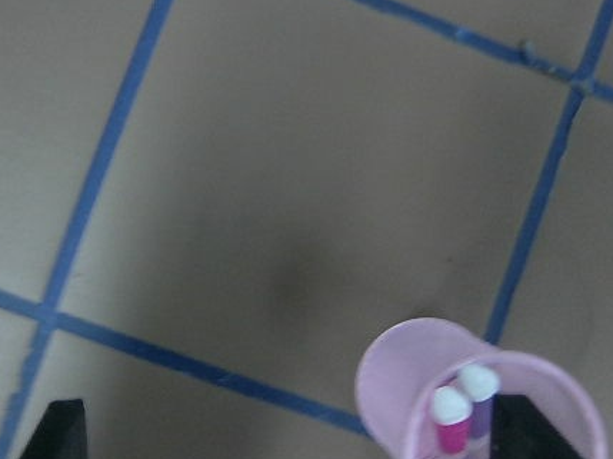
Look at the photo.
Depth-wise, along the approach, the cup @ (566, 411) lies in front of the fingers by 0.120 m.
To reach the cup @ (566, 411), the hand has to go right.
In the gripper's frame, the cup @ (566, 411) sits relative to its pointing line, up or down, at 0.059 m down.
